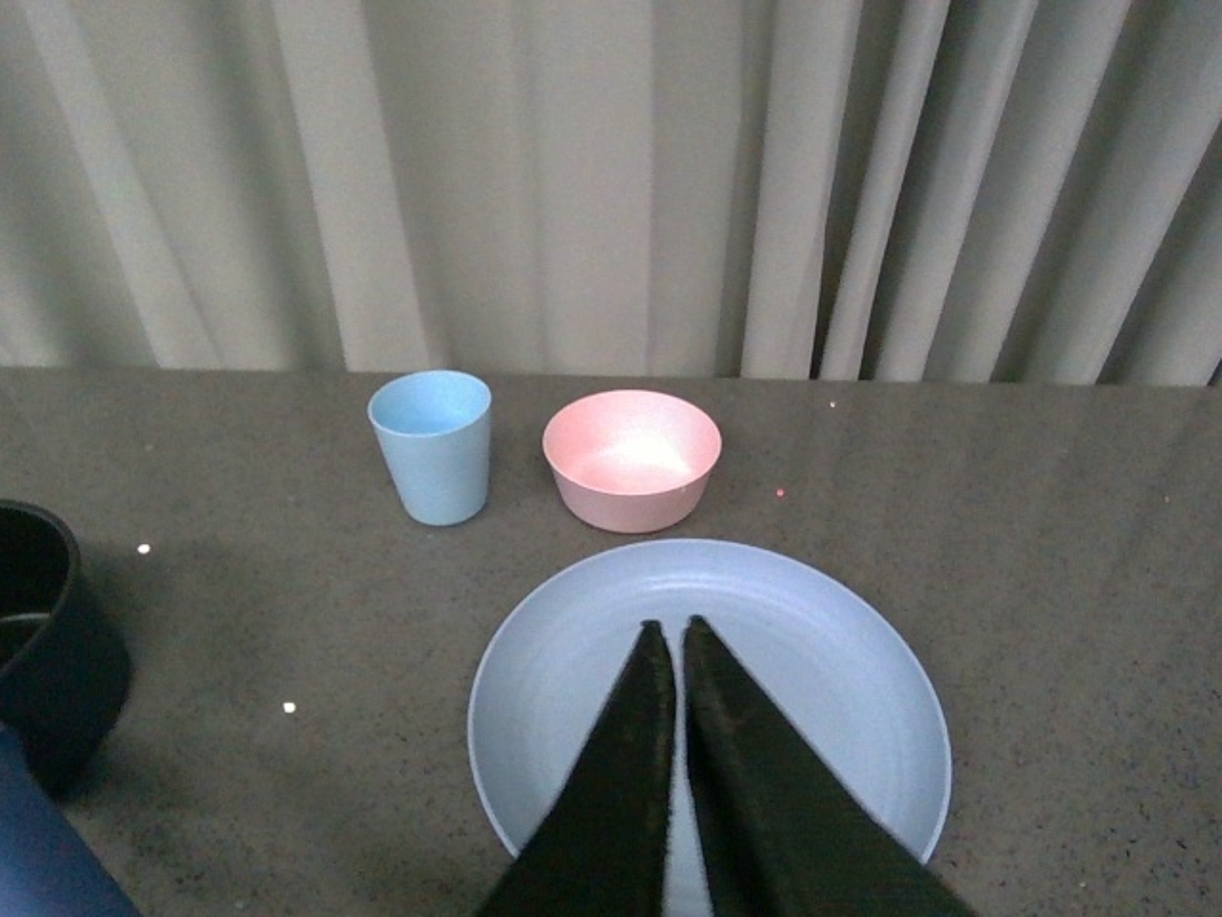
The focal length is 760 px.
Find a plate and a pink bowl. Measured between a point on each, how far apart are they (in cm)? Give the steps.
Plate: pixel (837, 669), depth ≈ 40.0 cm
Pink bowl: pixel (631, 453), depth ≈ 55.7 cm
Difference across the image ≈ 15.7 cm
Depth difference = 55.7 - 40.0 = 15.7 cm
Straight-line distance = √(difference across the image² + depth difference²) = √(15.7² + 15.7²) = 22.2 cm
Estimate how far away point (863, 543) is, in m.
0.494
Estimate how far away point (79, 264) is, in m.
0.645
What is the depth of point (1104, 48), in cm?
50.2
